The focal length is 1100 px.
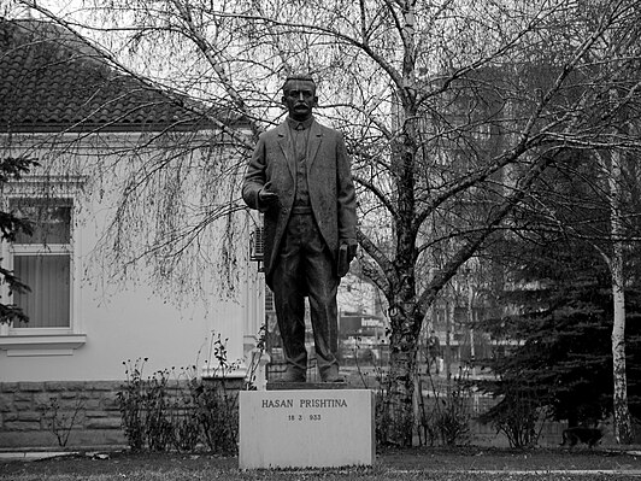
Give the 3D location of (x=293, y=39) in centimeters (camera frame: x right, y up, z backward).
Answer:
(-38, 283, -1542)

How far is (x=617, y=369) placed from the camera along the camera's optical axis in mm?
20816

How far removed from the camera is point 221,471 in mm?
10315

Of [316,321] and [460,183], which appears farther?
[460,183]

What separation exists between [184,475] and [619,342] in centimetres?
1289

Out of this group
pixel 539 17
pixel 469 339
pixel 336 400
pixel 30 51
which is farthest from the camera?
pixel 469 339

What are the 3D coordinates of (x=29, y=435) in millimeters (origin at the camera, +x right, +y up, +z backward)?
(-5154, -3457, -19464)

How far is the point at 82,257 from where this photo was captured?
19541mm

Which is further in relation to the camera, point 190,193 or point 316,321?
point 190,193

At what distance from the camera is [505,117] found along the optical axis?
55.1 feet

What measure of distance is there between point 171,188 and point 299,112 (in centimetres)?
562

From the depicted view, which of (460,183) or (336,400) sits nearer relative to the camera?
(336,400)

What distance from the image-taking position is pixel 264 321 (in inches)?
934

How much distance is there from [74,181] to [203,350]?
4.54 meters

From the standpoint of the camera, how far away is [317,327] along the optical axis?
410 inches

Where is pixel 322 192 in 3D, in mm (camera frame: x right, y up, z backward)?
(17, 453, -10312)

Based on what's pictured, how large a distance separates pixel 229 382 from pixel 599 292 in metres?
8.63

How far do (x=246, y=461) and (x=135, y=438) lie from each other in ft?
23.3

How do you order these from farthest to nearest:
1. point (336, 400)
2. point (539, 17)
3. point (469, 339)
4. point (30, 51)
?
point (469, 339)
point (30, 51)
point (539, 17)
point (336, 400)

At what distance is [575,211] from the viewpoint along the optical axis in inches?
642

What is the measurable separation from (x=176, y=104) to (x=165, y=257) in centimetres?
219

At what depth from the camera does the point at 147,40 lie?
51.4 feet

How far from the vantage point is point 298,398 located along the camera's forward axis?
32.8 feet
